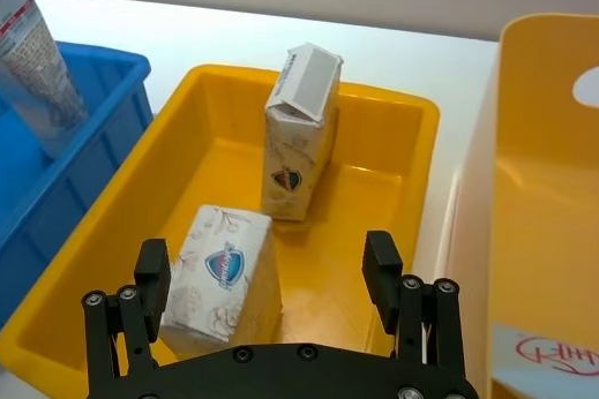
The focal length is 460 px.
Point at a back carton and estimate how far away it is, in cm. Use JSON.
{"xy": [301, 136], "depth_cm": 25.1}
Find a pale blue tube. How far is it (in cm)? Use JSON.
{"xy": [5, 22], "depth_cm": 25.9}
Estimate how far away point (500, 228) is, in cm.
31.2
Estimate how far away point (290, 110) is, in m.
0.244
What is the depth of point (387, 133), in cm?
31.6
